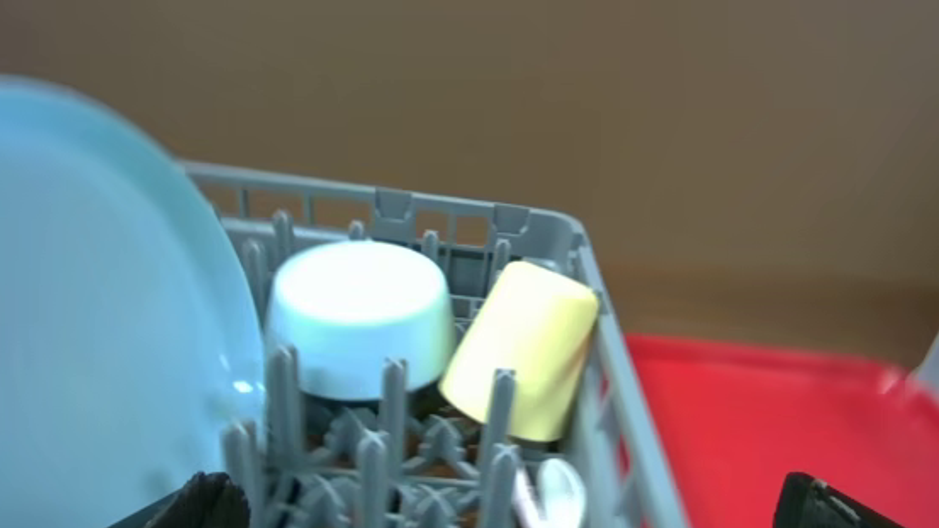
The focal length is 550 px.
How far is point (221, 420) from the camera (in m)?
0.265
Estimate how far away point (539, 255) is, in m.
0.460
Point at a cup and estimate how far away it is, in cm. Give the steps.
Position in the image: (528, 333)
Edges: (470, 327), (580, 373)
Apparent span = √((580 - 470)² + (373 - 327)²) = 119 px
True span ≈ 6.5 cm
Depth = focal length · true span / apparent span = 550 · 6.5 / 119 = 30.0 cm
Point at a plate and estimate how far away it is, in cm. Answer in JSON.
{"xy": [116, 338], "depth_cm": 22.0}
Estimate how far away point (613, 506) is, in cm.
23.7
